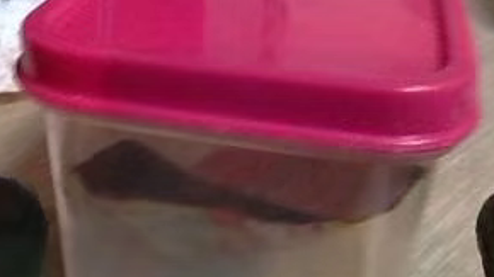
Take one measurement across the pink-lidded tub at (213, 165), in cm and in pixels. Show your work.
Physical span ≈ 5.4 cm
Edge pixels: (51, 150), (427, 185)
Span in the image = √((427 - 51)² + (185 - 150)²) = 378 px
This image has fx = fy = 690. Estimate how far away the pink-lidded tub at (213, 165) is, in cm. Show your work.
Depth = focal length × physical span / span in the image = 690 × 5.4 / 378 = 9.9 cm
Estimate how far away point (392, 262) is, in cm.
10.2
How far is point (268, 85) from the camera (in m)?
0.088
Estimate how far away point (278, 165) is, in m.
0.093
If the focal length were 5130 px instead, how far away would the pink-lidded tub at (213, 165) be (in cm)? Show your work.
Depth = focal length × physical span / span in the image = 5130 × 5.4 / 378 = 73.3 cm
